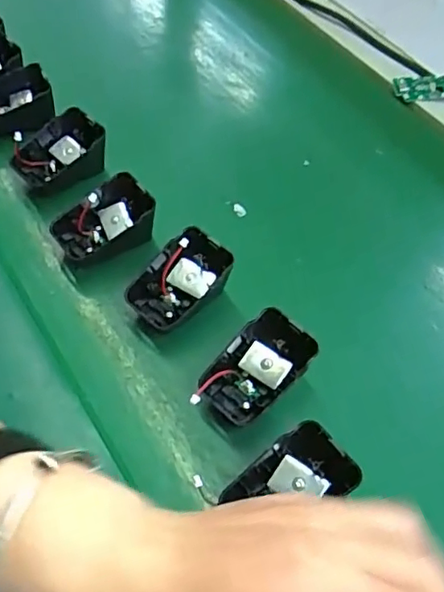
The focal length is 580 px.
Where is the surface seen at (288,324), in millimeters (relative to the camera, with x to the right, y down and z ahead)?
(40, 18, 354)

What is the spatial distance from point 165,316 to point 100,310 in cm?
4.7

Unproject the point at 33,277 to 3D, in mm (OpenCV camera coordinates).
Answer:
(-130, -13, 402)

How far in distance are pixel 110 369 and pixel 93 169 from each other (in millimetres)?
168

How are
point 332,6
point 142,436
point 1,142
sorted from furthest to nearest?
point 332,6, point 1,142, point 142,436

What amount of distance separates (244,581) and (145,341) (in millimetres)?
228

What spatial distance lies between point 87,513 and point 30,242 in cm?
26.2

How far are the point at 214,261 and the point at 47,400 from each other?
13.7 cm

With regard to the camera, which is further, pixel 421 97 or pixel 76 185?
pixel 421 97

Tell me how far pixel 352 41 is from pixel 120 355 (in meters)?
0.429

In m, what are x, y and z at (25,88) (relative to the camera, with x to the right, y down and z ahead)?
(-0.160, -0.169, 0.483)

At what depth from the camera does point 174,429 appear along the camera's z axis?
346mm

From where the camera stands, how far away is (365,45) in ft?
1.987

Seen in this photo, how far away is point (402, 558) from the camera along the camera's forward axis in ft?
0.607

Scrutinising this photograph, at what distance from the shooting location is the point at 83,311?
1.288ft

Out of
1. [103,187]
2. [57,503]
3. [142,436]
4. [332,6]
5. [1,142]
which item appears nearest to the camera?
[57,503]

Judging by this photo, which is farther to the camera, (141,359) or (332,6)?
(332,6)

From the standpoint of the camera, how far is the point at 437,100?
0.566m

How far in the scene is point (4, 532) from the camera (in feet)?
0.643

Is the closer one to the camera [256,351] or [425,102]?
[256,351]

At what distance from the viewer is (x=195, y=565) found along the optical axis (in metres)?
0.177

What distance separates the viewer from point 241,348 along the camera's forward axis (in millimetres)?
357

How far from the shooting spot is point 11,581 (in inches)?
7.63
